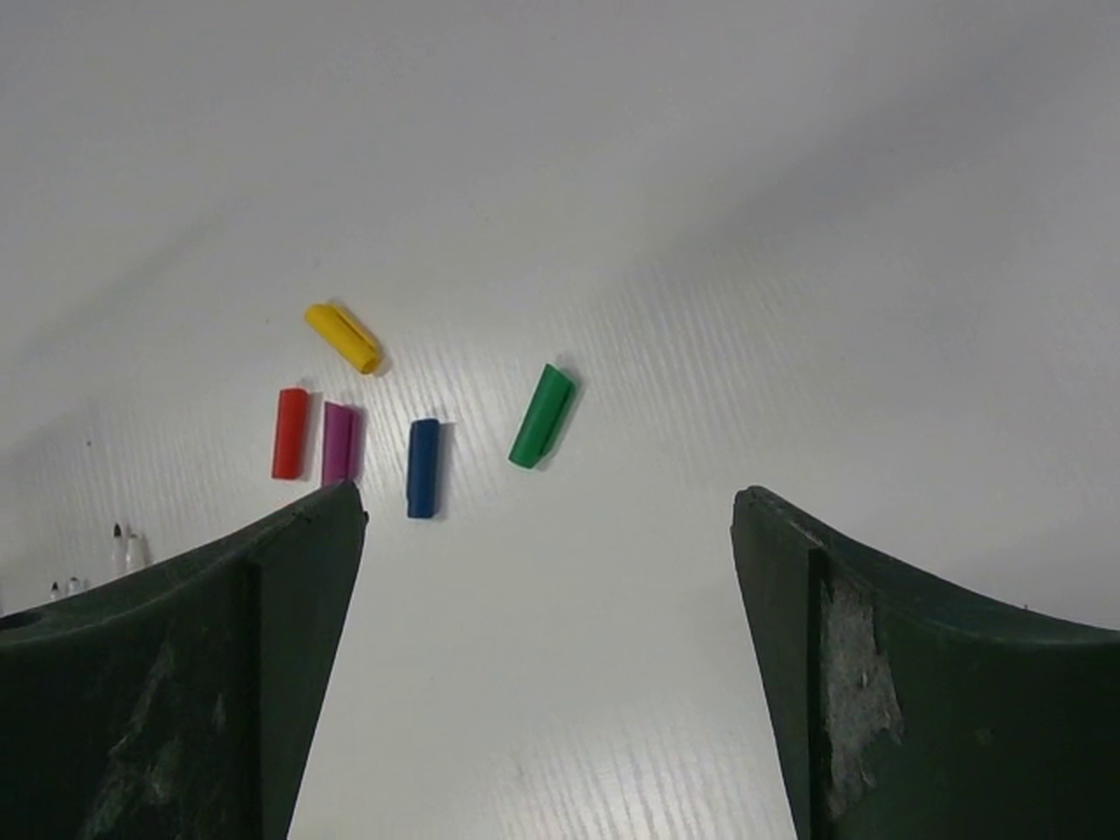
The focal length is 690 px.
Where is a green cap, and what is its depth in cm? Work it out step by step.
Location: (543, 424)
Endpoints: (525, 468), (563, 372)
Span in the image = √((563 - 525)² + (468 - 372)²) = 103 px
True span ≈ 4.1 cm
Distance = focal length × true span / span in the image = 690 × 4.1 / 103 = 27.5 cm
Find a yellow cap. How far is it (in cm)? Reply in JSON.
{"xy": [333, 322], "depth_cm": 30.8}
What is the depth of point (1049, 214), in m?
0.232
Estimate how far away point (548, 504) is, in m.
0.277
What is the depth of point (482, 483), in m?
0.287
